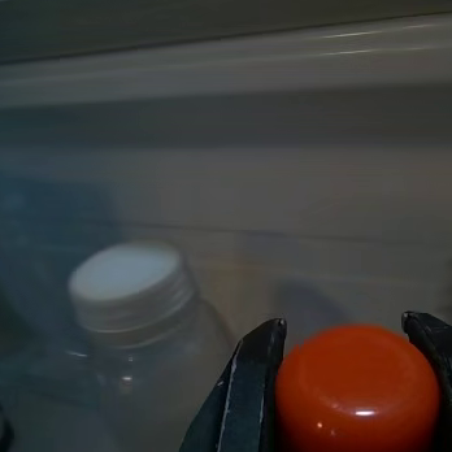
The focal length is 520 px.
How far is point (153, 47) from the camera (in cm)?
18.0
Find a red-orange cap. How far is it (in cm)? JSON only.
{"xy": [357, 394], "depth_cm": 7.4}
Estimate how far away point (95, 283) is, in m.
0.146
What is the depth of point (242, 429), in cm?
7.1
